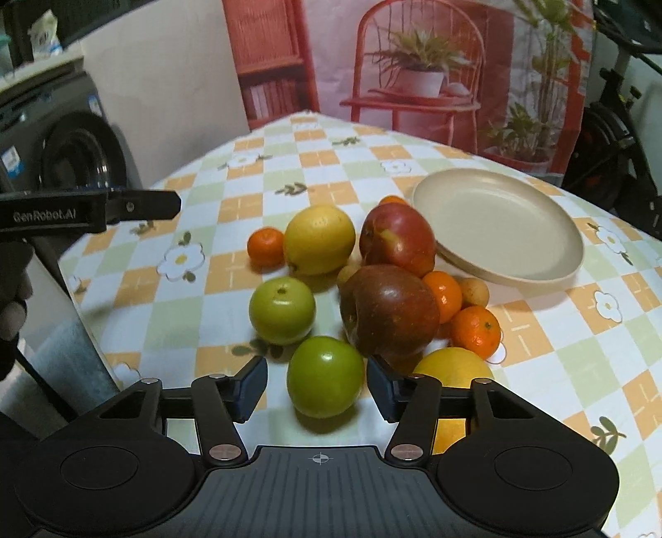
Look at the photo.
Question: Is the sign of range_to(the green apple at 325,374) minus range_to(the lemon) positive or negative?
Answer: negative

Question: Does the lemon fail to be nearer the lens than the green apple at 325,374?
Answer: yes

